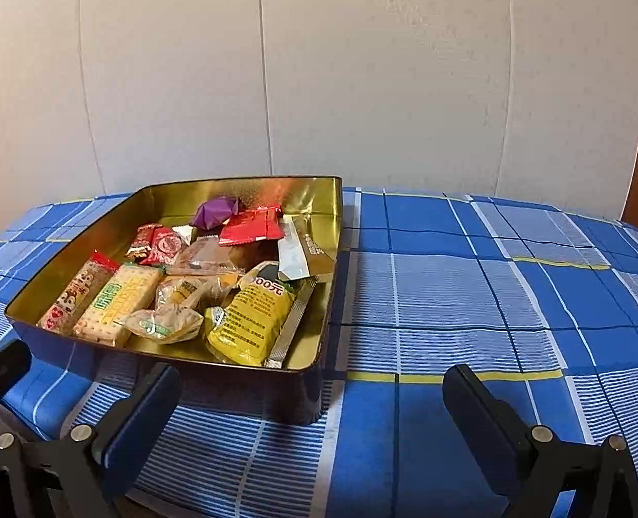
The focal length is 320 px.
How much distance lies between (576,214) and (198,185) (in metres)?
0.607

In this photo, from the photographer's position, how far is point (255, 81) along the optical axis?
0.440 meters

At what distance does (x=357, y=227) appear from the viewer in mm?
365

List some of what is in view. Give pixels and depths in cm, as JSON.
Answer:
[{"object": "blue plaid tablecloth", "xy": [493, 284], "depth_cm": 26.5}, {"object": "yellow packet", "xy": [252, 320], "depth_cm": 19.7}]

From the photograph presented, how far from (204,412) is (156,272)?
0.142 metres

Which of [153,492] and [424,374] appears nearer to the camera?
[153,492]

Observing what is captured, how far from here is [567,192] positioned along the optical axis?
18.12 inches

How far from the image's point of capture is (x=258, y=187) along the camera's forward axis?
0.384 m

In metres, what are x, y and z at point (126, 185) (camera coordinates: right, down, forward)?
(-0.401, -0.159, 0.556)

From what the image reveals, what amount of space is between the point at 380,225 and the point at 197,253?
21.1 cm

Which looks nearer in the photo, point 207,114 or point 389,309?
point 389,309

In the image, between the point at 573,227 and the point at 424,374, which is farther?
the point at 573,227

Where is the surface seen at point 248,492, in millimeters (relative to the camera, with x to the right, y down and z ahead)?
(-35, 119, 125)

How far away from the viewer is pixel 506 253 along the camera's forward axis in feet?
1.020

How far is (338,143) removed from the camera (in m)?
0.486

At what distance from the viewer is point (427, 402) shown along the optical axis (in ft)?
0.562

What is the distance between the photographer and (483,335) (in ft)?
0.703

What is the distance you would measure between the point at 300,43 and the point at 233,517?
1.783ft
